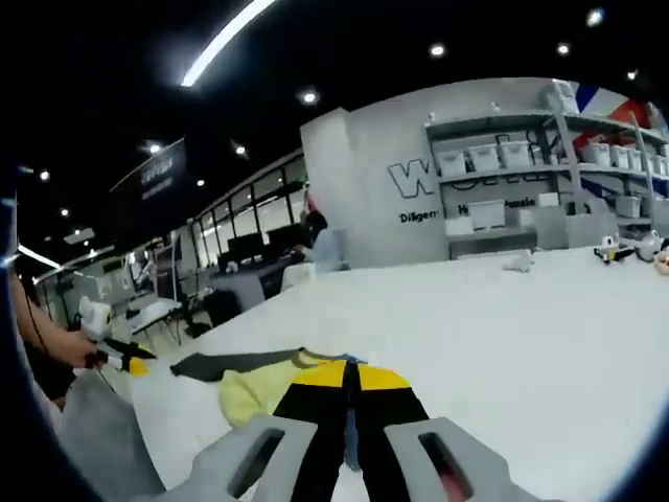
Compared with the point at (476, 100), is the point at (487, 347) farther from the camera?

no

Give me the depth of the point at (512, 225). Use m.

1.73 meters

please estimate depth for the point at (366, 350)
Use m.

0.46 meters

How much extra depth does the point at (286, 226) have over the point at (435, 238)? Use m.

1.19 meters

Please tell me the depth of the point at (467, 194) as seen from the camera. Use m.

2.23 meters

